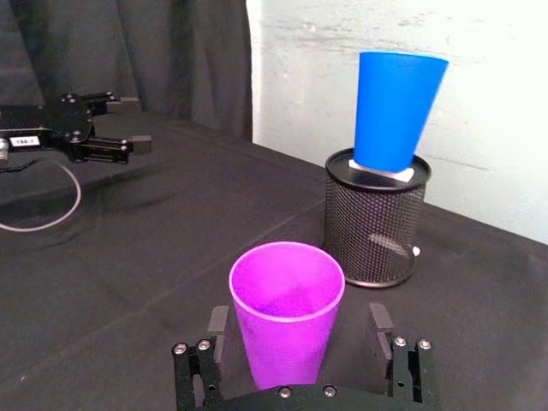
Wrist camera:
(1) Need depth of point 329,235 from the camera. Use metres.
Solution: Around 0.300 m.
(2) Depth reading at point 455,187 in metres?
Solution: The depth is 0.684 m.
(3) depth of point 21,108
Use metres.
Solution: I'd estimate 0.328 m.
